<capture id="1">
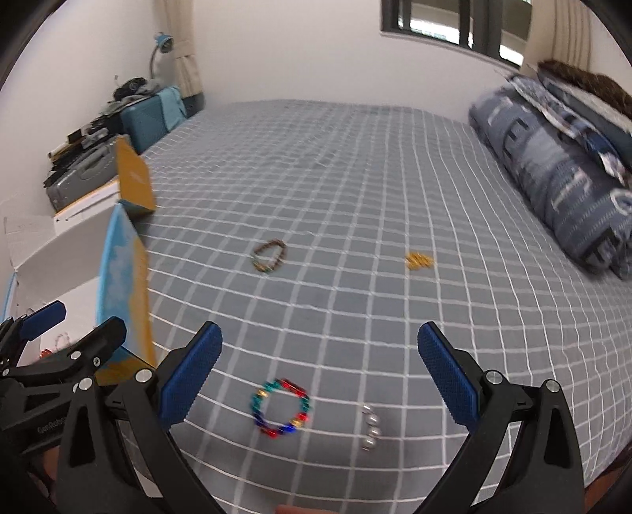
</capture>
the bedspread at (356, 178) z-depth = 57.4 cm.
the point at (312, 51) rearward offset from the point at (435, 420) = 62.8 cm.
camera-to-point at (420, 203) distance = 50.3 cm.
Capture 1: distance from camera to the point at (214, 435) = 18.3 cm.
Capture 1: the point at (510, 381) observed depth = 21.3 cm.
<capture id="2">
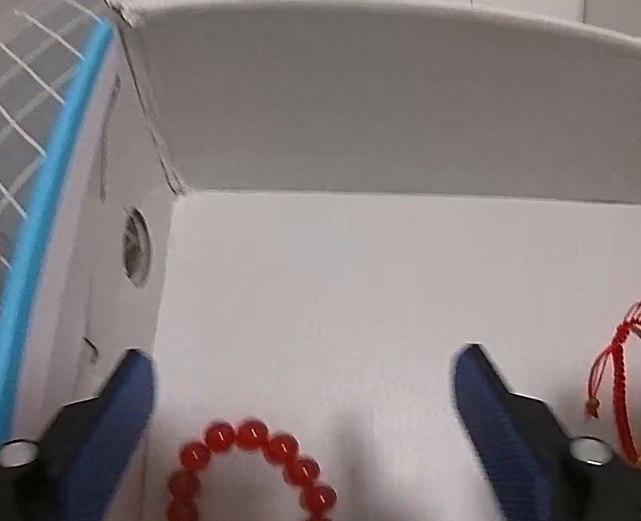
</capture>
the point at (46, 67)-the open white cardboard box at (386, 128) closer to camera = The open white cardboard box at (386, 128).
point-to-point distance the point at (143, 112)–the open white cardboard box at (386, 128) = 11.0 cm.
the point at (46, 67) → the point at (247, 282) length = 24.2 cm.
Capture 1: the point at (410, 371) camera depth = 24.2 cm.
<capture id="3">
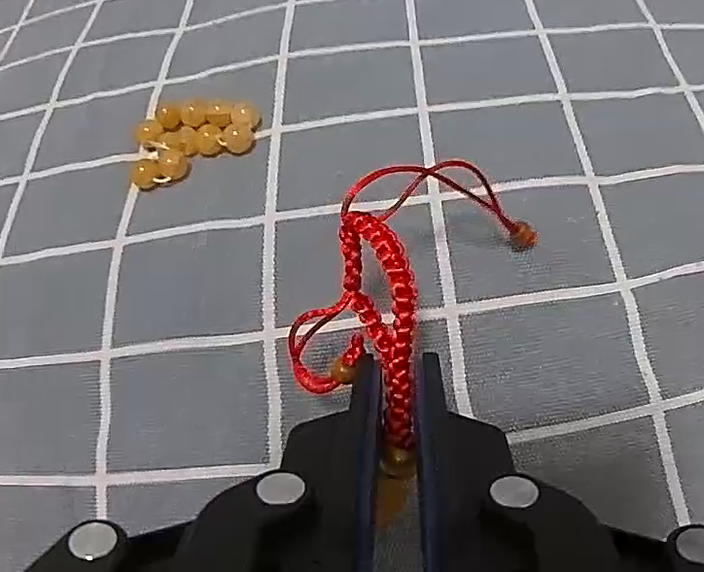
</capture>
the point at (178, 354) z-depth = 16.1 cm.
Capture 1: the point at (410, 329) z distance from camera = 28.1 cm.
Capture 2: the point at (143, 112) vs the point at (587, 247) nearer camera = The point at (143, 112).
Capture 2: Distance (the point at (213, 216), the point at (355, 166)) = 7.8 cm.
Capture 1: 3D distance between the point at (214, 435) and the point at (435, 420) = 23.4 cm.
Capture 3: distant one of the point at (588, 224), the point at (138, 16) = The point at (138, 16).
